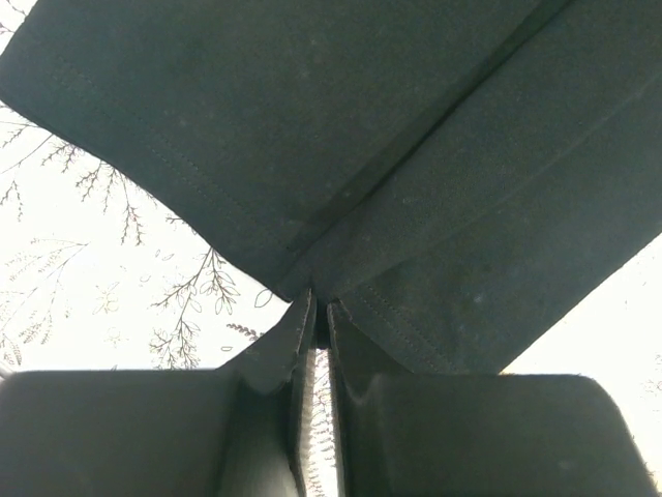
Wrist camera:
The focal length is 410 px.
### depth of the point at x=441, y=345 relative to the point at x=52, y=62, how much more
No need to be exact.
~36 mm

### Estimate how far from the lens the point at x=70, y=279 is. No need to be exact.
~170 mm

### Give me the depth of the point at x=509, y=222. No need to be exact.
~159 mm

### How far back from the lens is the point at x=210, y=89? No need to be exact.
~145 mm

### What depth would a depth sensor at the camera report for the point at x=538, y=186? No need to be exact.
~156 mm

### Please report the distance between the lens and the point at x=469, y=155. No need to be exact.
~151 mm

